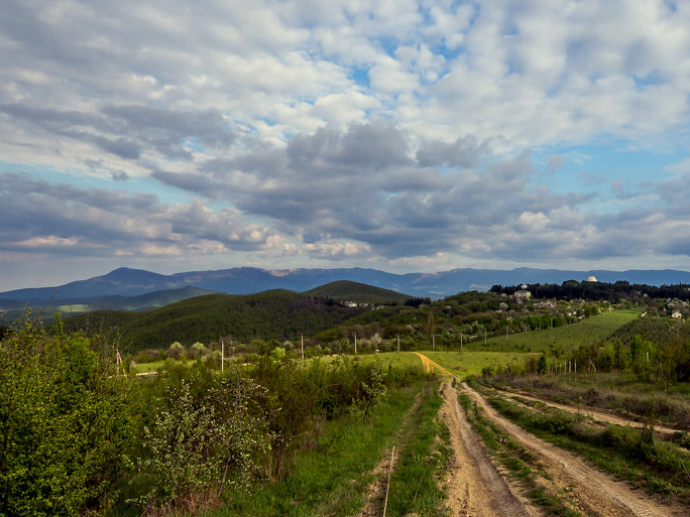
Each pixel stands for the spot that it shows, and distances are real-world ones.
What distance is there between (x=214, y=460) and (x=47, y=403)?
16.0 ft

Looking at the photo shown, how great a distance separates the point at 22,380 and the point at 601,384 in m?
48.0

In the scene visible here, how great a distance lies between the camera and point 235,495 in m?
12.1

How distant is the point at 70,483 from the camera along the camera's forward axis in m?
7.93

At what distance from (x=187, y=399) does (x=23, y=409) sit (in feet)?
15.4

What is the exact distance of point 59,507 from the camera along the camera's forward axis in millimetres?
7803

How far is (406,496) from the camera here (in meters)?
11.5

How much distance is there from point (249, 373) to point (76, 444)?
804cm

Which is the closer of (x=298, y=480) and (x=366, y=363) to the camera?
(x=298, y=480)

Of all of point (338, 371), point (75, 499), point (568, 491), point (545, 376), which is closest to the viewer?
point (75, 499)

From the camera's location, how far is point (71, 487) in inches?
321

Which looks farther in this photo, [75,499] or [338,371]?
[338,371]

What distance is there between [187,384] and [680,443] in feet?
52.5

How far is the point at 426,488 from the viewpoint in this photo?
11.9 meters

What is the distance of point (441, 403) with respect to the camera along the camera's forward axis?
34.0m

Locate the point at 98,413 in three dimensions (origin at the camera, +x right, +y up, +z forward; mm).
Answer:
(-4664, -3144, 10464)

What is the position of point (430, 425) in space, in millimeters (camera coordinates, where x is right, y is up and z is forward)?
(4824, -8814, 22844)

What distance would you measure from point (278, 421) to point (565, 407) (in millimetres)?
23179

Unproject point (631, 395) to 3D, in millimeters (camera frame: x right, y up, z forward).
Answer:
(21225, -10279, 28591)

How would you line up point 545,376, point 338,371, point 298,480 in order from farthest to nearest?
1. point 545,376
2. point 338,371
3. point 298,480

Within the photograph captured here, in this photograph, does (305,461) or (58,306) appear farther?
(305,461)

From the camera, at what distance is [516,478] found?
13.0 m

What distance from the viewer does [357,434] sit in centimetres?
1961
